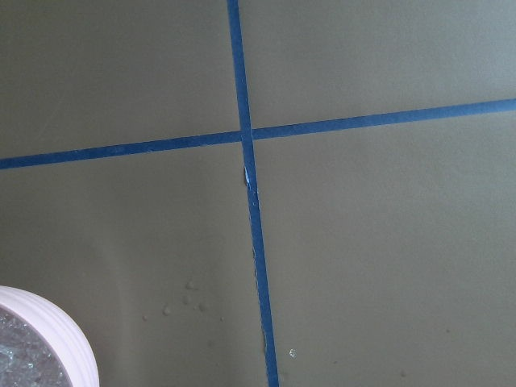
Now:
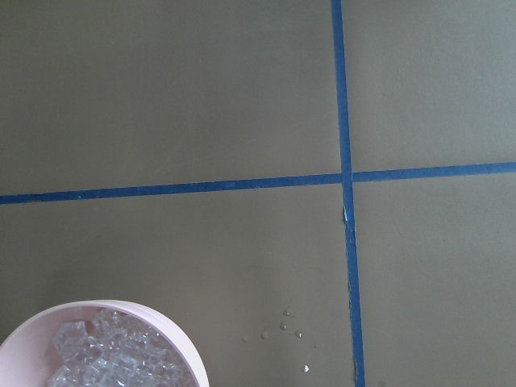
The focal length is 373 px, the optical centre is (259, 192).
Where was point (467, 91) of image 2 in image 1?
[370, 34]
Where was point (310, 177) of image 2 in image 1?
[207, 137]
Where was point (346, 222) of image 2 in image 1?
[248, 183]
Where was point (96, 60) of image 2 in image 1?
out of view
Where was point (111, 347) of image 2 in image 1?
out of view
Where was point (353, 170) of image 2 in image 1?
[253, 126]
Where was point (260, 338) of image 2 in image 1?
[161, 315]
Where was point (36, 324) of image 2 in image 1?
out of view
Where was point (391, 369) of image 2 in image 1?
[302, 337]
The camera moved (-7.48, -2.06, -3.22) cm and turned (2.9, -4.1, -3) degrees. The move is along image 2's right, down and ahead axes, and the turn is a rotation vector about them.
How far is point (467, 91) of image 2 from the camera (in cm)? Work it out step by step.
Same point in image 1: (370, 34)
Lens distortion: small
With the camera's turn undone = (370, 34) rotated by (-2.9, 4.1, 3) degrees = (405, 59)
Disparity in x = 405 − 467 = -62 px
Pixels from centre = 405 − 259 = 146 px
Depth = (focal length × move right − pixels from centre × move ahead) / disparity = (373 × (-7.48) − 146 × (-3.22)) / (-62) = (-2790.04 − (-470.12)) / (-62) = -2319.92 / (-62) = 37.4 cm
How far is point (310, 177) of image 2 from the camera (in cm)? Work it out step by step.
Same point in image 1: (207, 137)
Lens distortion: small
With the camera's turn undone = (207, 137) rotated by (-2.9, 4.1, 3) degrees = (237, 155)
Disparity in x = 237 − 310 = -73 px
Pixels from centre = 237 − 259 = -22 px
Depth = (focal length × move right − pixels from centre × move ahead) / disparity = (373 × (-7.48) − (-22) × (-3.22)) / (-73) = (-2790.04 − 70.84) / (-73) = -2860.88 / (-73) = 39.2 cm
